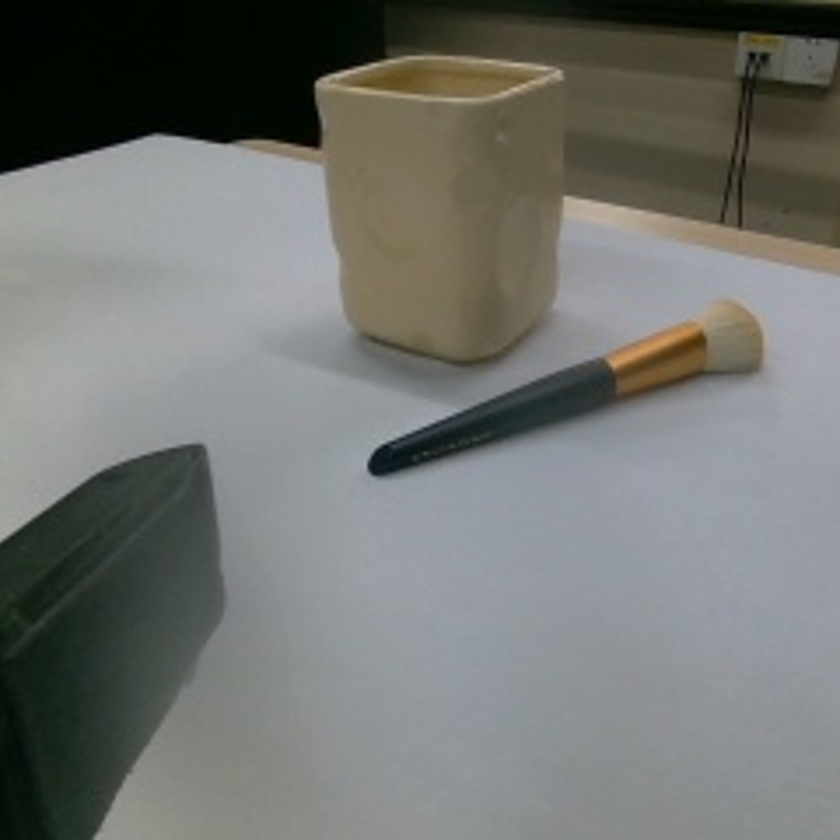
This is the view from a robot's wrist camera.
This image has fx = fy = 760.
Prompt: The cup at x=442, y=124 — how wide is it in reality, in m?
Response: ~0.094 meters

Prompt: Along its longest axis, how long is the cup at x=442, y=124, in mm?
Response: ~136 millimeters

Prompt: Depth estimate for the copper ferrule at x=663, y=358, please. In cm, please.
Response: ~30.4 centimeters

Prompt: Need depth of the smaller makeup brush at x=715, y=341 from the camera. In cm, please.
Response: ~31.2 centimeters

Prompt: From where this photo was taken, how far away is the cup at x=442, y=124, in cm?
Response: ~26.5 centimeters

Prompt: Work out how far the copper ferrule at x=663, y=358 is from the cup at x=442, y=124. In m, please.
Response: ~0.122 meters

